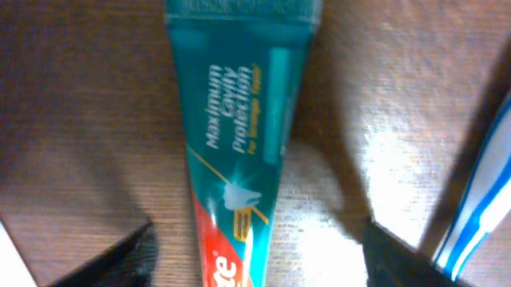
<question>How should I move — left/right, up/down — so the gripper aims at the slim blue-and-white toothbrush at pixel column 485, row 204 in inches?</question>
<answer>Translate 2.8 inches right and 0.8 inches up.</answer>
